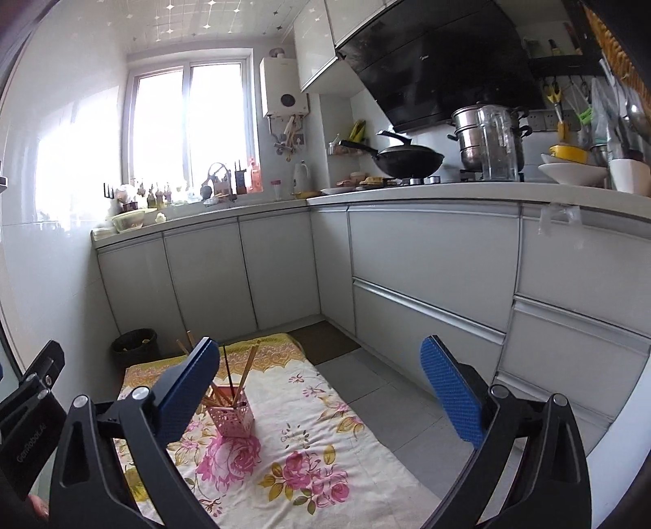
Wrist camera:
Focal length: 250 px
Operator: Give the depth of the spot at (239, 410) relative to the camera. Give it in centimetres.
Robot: 41.8 cm
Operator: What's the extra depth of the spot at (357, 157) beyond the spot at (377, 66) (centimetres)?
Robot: 74.1 cm
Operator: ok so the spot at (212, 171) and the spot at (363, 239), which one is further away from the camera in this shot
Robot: The spot at (212, 171)
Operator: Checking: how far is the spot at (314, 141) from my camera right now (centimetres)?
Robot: 168.8 cm
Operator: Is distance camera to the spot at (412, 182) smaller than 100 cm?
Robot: Yes
